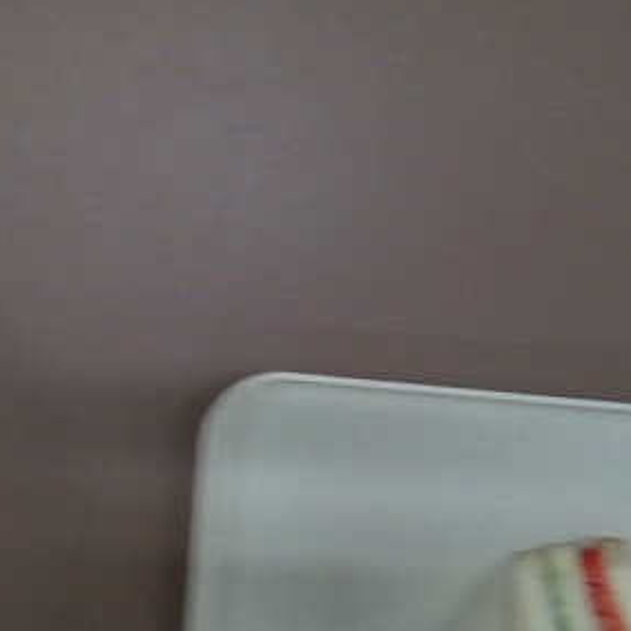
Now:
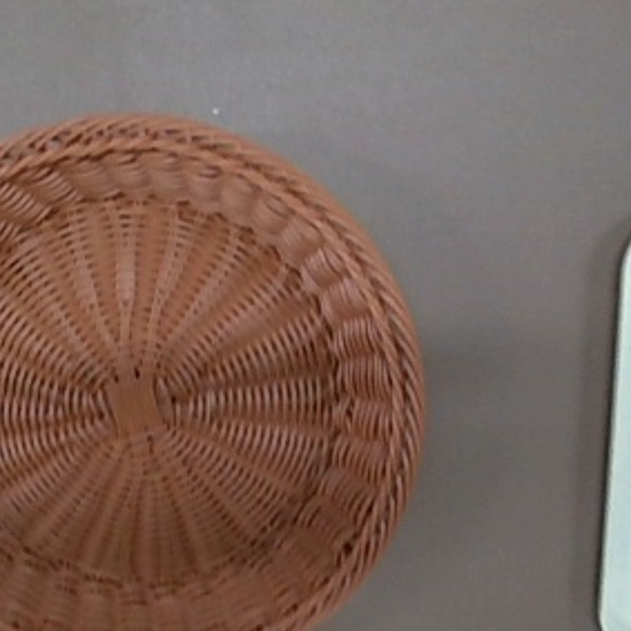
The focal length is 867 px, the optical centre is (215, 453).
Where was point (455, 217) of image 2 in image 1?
[15, 346]
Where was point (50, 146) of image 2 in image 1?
out of view
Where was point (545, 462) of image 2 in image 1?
out of view
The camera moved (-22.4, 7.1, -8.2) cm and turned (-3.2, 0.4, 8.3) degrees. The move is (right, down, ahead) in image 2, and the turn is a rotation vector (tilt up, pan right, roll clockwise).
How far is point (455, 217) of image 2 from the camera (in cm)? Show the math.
Match in image 1: (15, 346)
Lens distortion: small
Corrected for the turn = (15, 346) rotated by (3.2, -0.4, -8.3) degrees = (-10, 327)
Parallax in x = -10 - 455 = -465 px
Pixels from centre = -10 - 215 = -225 px
Depth = (focal length * move right - pixels from centre * move ahead) / parallax = (867 * (-22.4) - (-225) * (-8.2)) / (-465) = (-19420.8 - 1845) / (-465) = -21265.8 / (-465) = 45.7 cm
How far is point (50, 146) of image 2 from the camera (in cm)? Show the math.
Match in image 1: out of view, so can't triangulate
Depth by eye ≈ 39.6 cm
